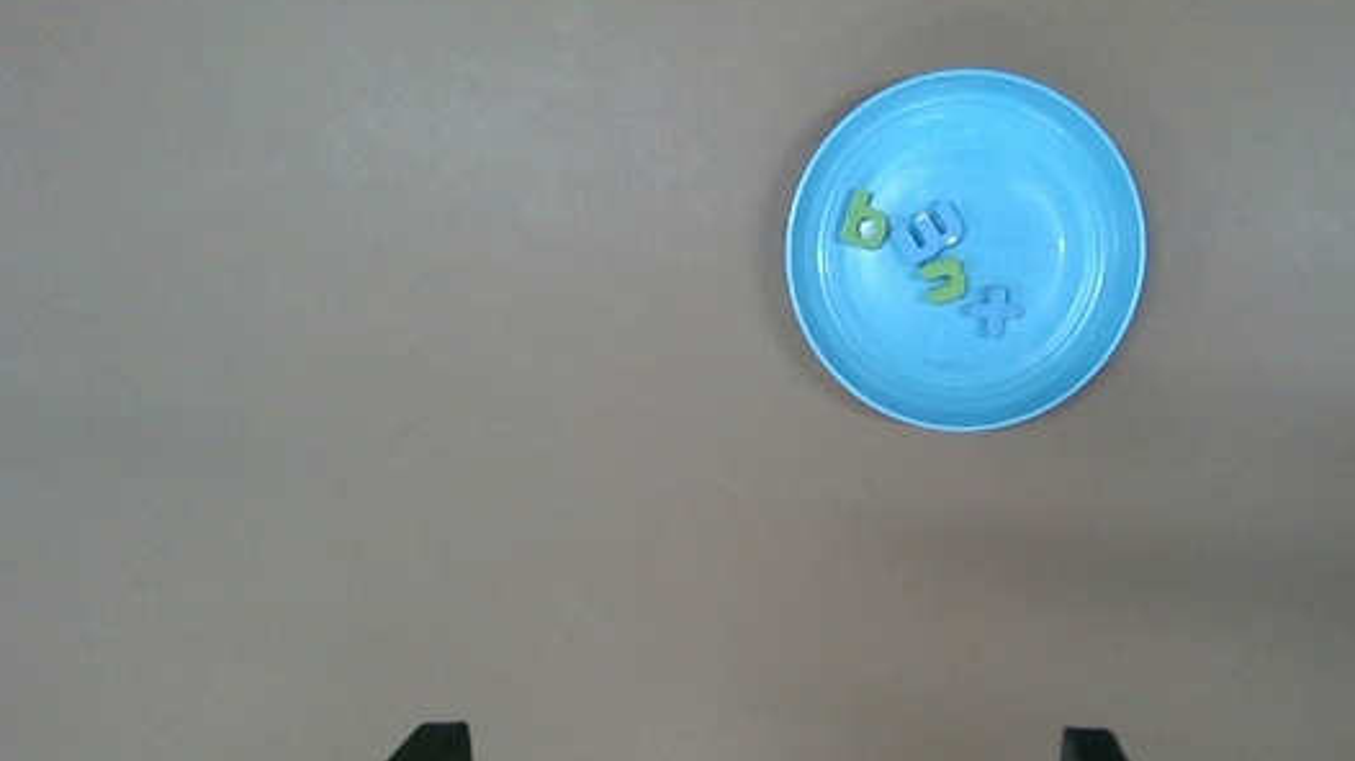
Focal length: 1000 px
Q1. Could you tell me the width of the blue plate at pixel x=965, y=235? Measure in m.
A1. 0.20 m

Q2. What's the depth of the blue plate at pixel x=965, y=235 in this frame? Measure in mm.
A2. 571 mm

